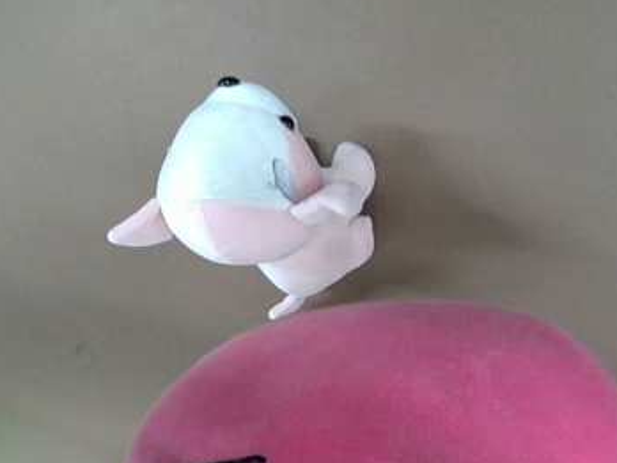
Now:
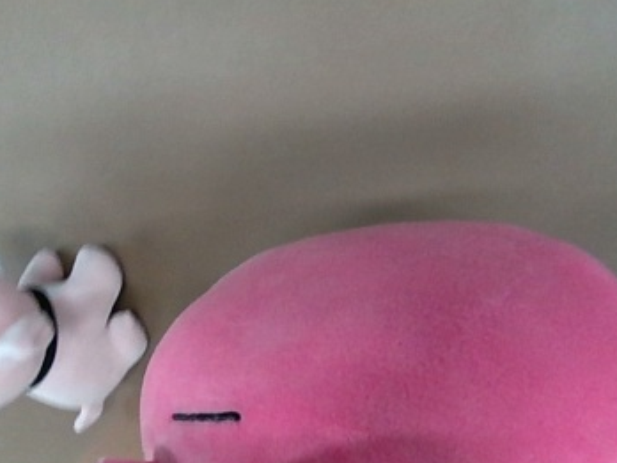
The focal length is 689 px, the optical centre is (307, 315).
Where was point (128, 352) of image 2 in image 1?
[360, 252]
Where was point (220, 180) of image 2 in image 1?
[522, 112]
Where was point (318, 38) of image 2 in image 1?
out of view
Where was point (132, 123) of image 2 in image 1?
[448, 34]
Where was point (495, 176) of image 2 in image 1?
out of view
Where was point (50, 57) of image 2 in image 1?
out of view
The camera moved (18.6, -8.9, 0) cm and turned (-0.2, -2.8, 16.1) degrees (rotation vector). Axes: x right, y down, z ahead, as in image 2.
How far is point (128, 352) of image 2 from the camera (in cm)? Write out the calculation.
Same point in image 1: (360, 252)
Lens distortion: small
With the camera's turn undone = (360, 252) rotated by (0.2, 2.8, -16.1) degrees = (374, 232)
Parallax in x = 374 − 128 = 246 px
Pixels from centre = 374 − 307 = 67 px
Depth = (focal length × move right − pixels from centre × move ahead) / parallax = (689 × 18.6 − 67 × 0) / 246 = (12815.4 − 0) / 246 = 12815.4 / 246 = 52.1 cm
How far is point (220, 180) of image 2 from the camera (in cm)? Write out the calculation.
Same point in image 1: (522, 112)
Lens distortion: small
With the camera's turn undone = (522, 112) rotated by (0.2, 2.8, -16.1) degrees = (493, 49)
Parallax in x = 493 − 220 = 273 px
Pixels from centre = 493 − 307 = 186 px
Depth = (focal length × move right − pixels from centre × move ahead) / parallax = (689 × 18.6 − 186 × 0) / 273 = (12815.4 − 0) / 273 = 12815.4 / 273 = 46.9 cm
